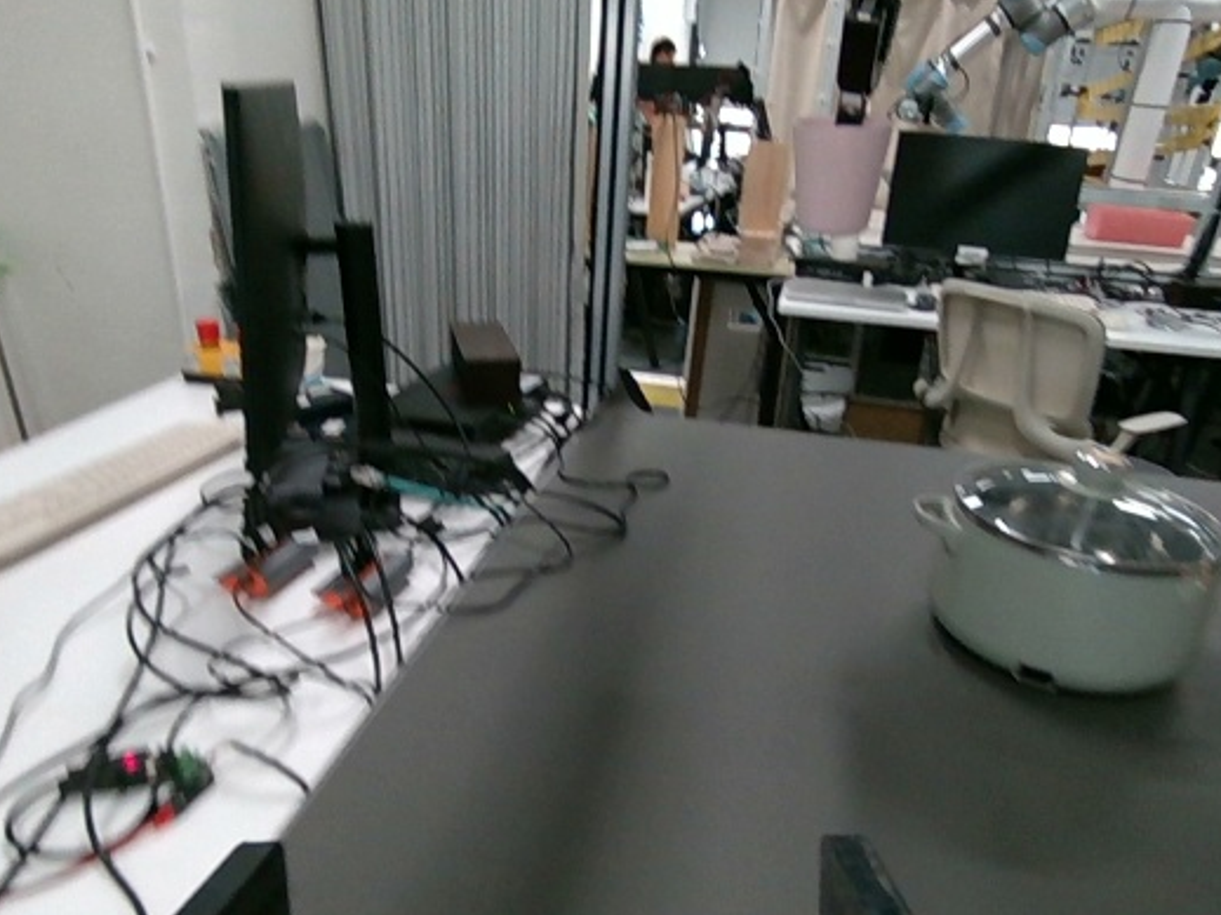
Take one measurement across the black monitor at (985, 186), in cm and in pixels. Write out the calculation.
Actual span ≈ 28.9 cm
Opposite edges: (980, 246), (989, 140)
Apparent span = √((989 - 980)² + (246 - 140)²) = 106 px
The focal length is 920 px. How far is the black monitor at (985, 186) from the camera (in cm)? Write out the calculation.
Depth = focal length · actual span / apparent span = 920 · 28.9 / 106 = 250.8 cm
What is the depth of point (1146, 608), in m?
0.763
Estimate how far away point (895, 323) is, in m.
2.342
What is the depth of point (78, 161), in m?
2.107
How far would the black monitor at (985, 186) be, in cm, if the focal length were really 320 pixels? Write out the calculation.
Depth = focal length · actual span / apparent span = 320 · 28.9 / 106 = 87.2 cm
